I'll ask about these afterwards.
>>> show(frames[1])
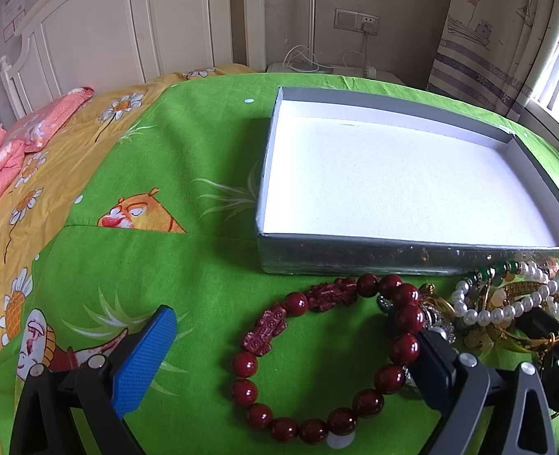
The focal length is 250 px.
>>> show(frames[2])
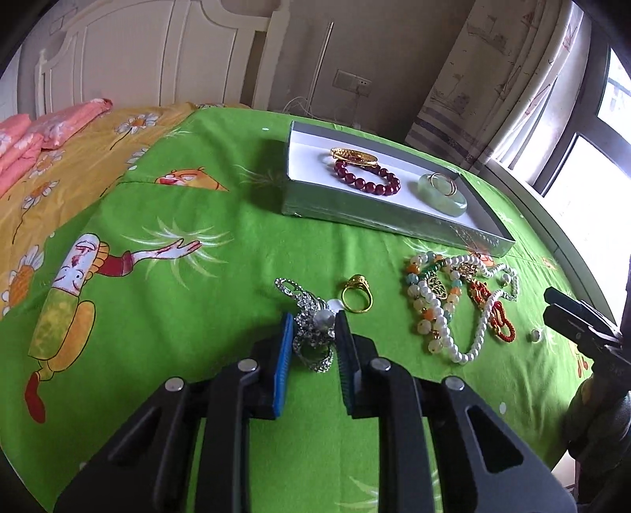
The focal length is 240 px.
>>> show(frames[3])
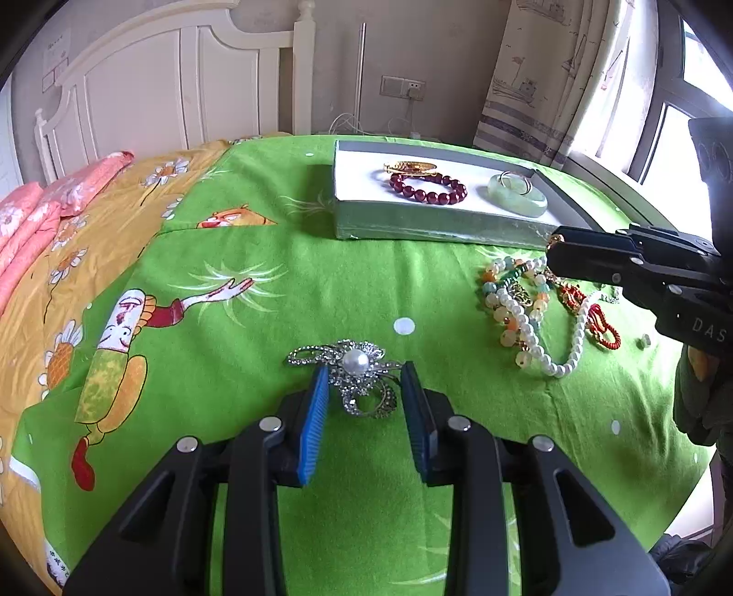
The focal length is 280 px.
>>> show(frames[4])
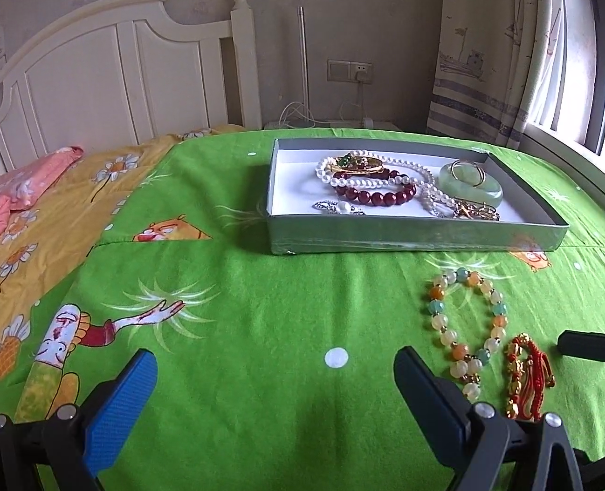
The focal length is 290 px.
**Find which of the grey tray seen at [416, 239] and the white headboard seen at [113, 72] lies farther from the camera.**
The white headboard.

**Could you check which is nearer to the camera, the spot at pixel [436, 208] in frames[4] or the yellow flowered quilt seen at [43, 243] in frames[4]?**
The spot at pixel [436, 208] in frames[4].

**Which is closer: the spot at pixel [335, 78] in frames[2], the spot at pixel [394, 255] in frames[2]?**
The spot at pixel [394, 255] in frames[2].

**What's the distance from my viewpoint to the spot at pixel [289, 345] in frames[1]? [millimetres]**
104 millimeters.

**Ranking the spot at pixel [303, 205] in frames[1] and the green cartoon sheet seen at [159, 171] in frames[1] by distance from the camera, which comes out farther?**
The green cartoon sheet seen at [159, 171] in frames[1].

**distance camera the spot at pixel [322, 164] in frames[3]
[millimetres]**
314 millimeters.

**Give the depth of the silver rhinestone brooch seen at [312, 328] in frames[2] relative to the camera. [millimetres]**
125 millimeters.

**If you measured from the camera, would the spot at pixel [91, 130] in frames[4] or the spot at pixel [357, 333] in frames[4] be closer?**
The spot at pixel [357, 333] in frames[4].

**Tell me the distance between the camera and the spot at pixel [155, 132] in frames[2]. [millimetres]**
604 millimeters.

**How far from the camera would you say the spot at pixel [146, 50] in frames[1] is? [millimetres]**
735 millimeters.

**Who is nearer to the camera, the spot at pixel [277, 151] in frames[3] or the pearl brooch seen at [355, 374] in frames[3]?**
The pearl brooch seen at [355, 374] in frames[3].

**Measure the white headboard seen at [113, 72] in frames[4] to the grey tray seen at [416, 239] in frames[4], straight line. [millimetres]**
1219 millimeters.

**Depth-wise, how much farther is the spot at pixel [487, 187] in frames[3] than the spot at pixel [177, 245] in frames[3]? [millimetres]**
98 millimeters.

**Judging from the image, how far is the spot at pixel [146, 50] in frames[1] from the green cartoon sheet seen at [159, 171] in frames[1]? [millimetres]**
985 millimeters.

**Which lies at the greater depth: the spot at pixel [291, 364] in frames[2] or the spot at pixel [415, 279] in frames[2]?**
The spot at pixel [415, 279] in frames[2].

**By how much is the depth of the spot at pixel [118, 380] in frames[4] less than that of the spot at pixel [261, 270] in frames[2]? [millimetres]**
79 millimeters.

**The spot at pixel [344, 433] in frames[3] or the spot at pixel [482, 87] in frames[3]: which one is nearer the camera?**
The spot at pixel [344, 433] in frames[3].

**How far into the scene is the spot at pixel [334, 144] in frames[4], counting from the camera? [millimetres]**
320 millimeters.

